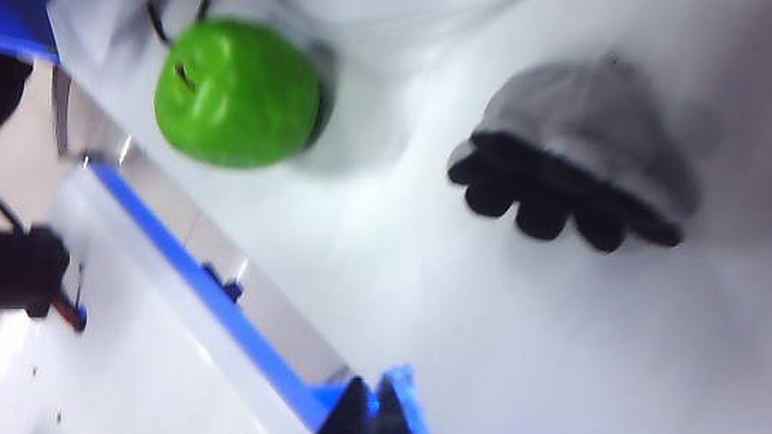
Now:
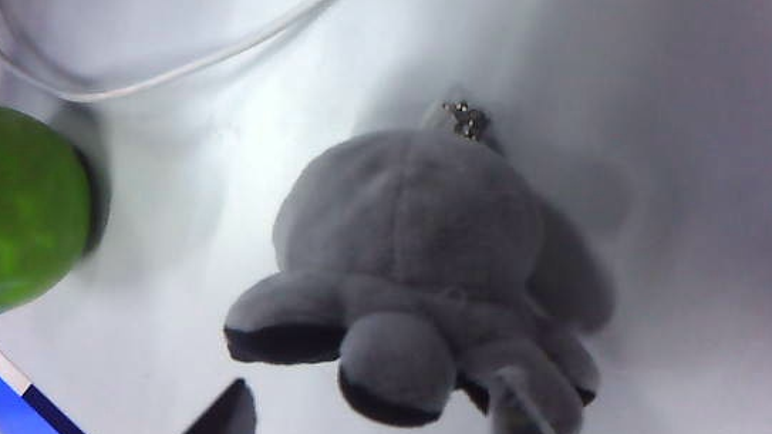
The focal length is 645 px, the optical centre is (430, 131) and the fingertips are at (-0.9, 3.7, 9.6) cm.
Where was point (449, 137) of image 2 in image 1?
[608, 71]
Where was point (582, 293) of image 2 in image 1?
[680, 191]
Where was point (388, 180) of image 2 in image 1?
[573, 79]
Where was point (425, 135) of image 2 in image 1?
[594, 67]
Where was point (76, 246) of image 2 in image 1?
[306, 137]
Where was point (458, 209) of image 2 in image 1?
[614, 104]
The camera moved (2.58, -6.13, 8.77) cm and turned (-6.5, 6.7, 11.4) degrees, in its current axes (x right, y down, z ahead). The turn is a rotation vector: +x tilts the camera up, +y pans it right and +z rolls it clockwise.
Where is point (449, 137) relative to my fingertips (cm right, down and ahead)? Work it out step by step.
Match in image 1: (608, 71)
Lens distortion: small
Corrected for the turn = (608, 71) rotated by (6.5, -6.7, -11.4) degrees = (510, -28)
Shift in y = -28 - 137 = -165 px
Pixels from centre = -28 - 131 = -159 px
Depth = (focal length · move down - pixels from centre · move ahead) / shift = (645 · (-6.13) - (-159) · 8.77) / (-165) = (-3953.85 - (-1394.43)) / (-165) = -2559.42 / (-165) = 15.5 cm
Right of the camera = (x - centre x) · depth / focal length = (449 - 430) · 15.5 / 645 = 0.5 cm
Down from the camera = (y - centre y) · depth / focal length = (137 - 131) · 15.5 / 645 = 0.1 cm
Offset = (right, down, depth) - fingertips = (0.5, 0.1, 15.5) - (-0.9, 3.7, 9.6) = (1.4, -3.6, 5.9) cm
Between the fingers? no
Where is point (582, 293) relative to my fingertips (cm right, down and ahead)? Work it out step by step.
Match in image 1: (680, 191)
Lens distortion: small
Corrected for the turn = (680, 191) rotated by (6.5, -6.7, -11.4) degrees = (596, 76)
Shift in y = 76 - 293 = -217 px
Pixels from centre = 76 - 131 = -55 px
Depth = (focal length · move down - pixels from centre · move ahead) / shift = (645 · (-6.13) - (-55) · 8.77) / (-217) = (-3953.85 - (-482.35)) / (-217) = -3471.5 / (-217) = 16.0 cm
Right of the camera = (x - centre x) · depth / focal length = (582 - 430) · 16.0 / 645 = 3.8 cm
Down from the camera = (y - centre y) · depth / focal length = (293 - 131) · 16.0 / 645 = 4.0 cm
Offset = (right, down, depth) - fingertips = (3.8, 4.0, 16.0) - (-0.9, 3.7, 9.6) = (4.7, 0.3, 6.4) cm
Between the fingers? no
